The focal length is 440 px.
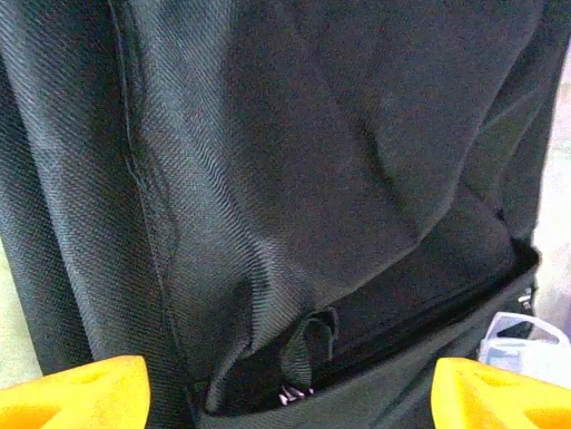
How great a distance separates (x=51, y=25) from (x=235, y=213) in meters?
0.06

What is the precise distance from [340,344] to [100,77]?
0.12 m

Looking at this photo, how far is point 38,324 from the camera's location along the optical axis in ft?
0.47

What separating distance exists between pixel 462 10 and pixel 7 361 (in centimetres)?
22.0

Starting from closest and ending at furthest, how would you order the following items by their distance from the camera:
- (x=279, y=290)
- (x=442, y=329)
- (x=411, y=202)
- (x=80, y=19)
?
1. (x=80, y=19)
2. (x=279, y=290)
3. (x=411, y=202)
4. (x=442, y=329)

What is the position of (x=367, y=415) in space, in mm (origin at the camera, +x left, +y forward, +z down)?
(-42, 220, 102)

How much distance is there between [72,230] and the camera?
11.3 centimetres

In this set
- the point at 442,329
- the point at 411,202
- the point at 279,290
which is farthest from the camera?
the point at 442,329

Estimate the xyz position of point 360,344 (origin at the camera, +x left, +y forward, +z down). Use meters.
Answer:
(-0.030, 0.173, 0.052)

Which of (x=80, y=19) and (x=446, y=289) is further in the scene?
(x=446, y=289)

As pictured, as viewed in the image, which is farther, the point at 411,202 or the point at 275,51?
the point at 411,202

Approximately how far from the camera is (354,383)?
0.512 feet

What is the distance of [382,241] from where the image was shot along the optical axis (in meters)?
0.15

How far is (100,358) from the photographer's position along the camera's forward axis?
130 millimetres

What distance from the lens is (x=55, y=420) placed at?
65 millimetres

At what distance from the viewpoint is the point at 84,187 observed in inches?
4.35

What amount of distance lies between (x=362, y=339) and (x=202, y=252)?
80 mm

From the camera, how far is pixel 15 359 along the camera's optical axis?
0.524ft

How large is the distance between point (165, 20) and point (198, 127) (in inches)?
1.06

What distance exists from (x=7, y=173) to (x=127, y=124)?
0.04 m

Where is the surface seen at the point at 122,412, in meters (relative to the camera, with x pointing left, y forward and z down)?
(0.030, 0.081, 0.037)

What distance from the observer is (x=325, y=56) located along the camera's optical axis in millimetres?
142

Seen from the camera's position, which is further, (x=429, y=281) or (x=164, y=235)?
(x=429, y=281)
